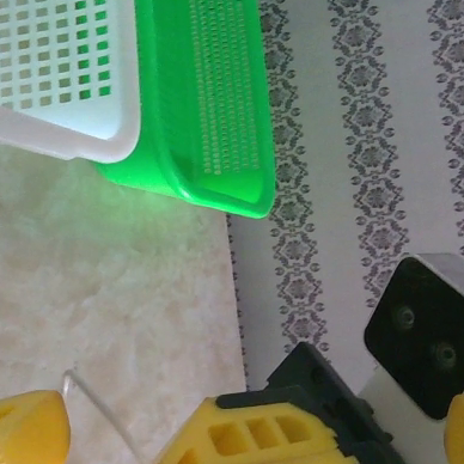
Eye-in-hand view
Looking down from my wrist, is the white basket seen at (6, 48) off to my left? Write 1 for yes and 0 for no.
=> 1
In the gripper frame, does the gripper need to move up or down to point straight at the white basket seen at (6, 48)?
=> up
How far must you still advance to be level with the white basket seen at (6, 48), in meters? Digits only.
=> 0.270
